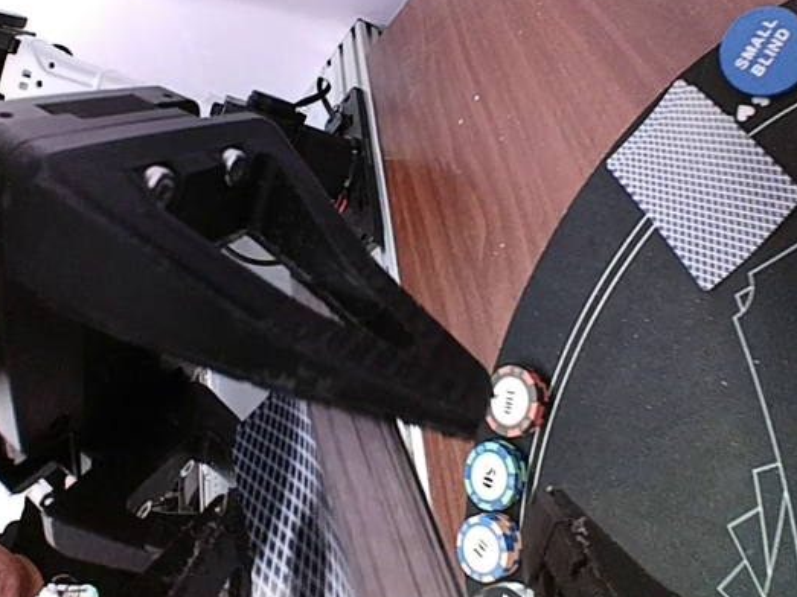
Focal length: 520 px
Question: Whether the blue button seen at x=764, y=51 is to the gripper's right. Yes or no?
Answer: yes

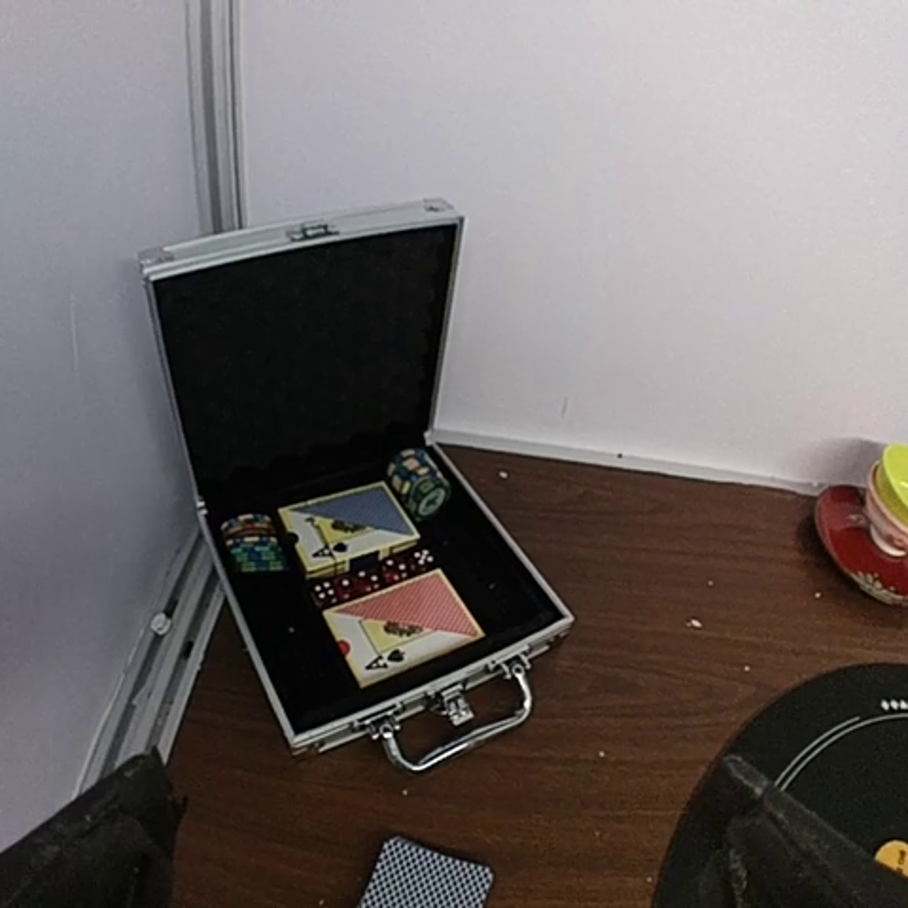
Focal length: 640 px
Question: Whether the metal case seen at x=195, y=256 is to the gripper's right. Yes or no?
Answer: no

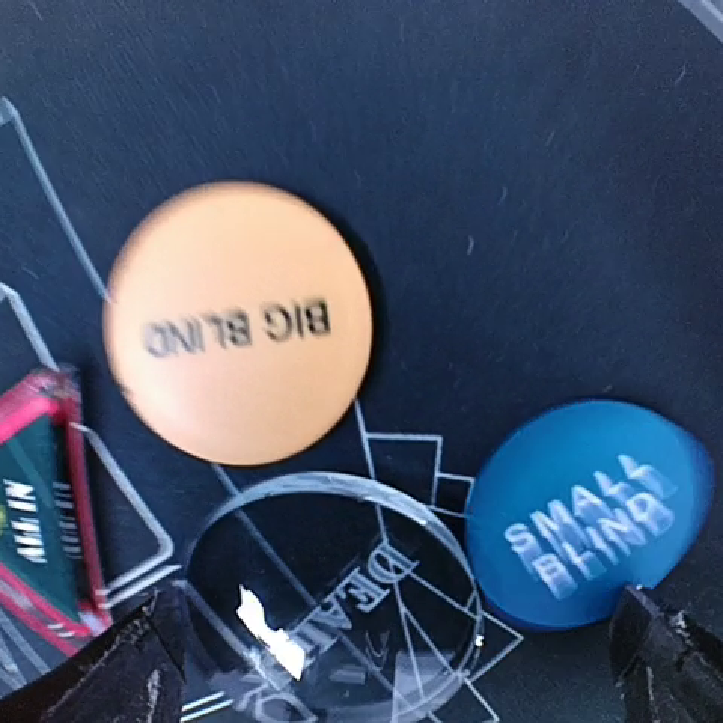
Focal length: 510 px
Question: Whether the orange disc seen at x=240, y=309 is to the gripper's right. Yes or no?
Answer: no

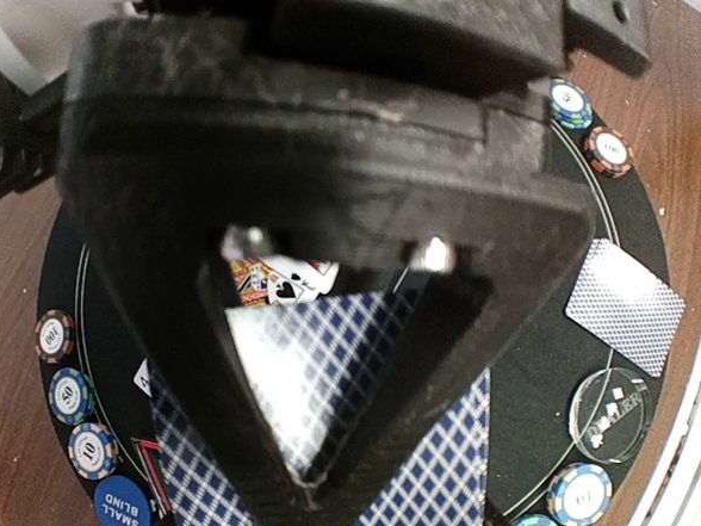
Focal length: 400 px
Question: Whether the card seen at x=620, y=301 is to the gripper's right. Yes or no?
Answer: yes

